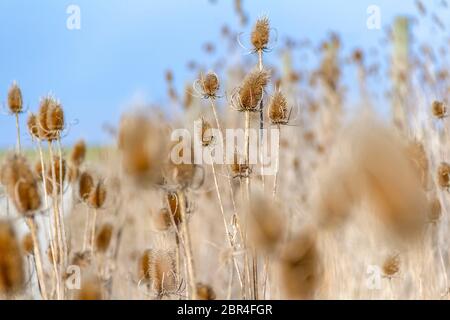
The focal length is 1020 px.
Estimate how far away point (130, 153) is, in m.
1.193
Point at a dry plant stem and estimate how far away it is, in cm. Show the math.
Position in the image: (56, 223)
Endpoints: (50, 141), (62, 297)
Size in the image = √((62 - 50)² + (297 - 141)²) = 156 px
Physical size ≈ 23.2 cm
Depth = focal length · physical size / size in the image = 1020 · 23.2 / 156 = 151.7 cm
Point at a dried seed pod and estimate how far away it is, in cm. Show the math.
Position in the image: (301, 266)
Endpoints: (297, 298), (304, 229)
Size in the image = √((304 - 297)² + (298 - 229)²) = 69 px
Physical size ≈ 7.5 cm
Depth = focal length · physical size / size in the image = 1020 · 7.5 / 69 = 110.9 cm
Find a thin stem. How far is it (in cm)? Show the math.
Position in the image: (187, 246)
Endpoints: (180, 191), (194, 299)
Size in the image = √((194 - 180)² + (299 - 191)²) = 109 px
Physical size ≈ 13.8 cm
Depth = focal length · physical size / size in the image = 1020 · 13.8 / 109 = 129.1 cm
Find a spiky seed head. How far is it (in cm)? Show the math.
Position in the image: (252, 90)
Endpoints: (243, 110), (262, 70)
Size in the image = √((262 - 243)² + (110 - 70)²) = 44 px
Physical size ≈ 6.5 cm
Depth = focal length · physical size / size in the image = 1020 · 6.5 / 44 = 150.7 cm
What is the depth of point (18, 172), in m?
1.356
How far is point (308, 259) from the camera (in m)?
1.113
